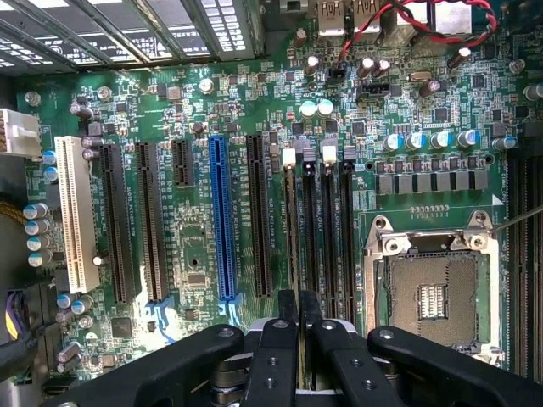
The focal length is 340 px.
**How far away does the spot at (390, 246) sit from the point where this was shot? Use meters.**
0.187 m

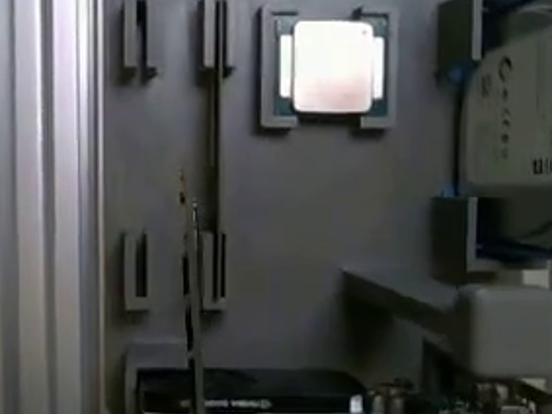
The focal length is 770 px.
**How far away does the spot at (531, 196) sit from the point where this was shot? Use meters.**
0.333 m

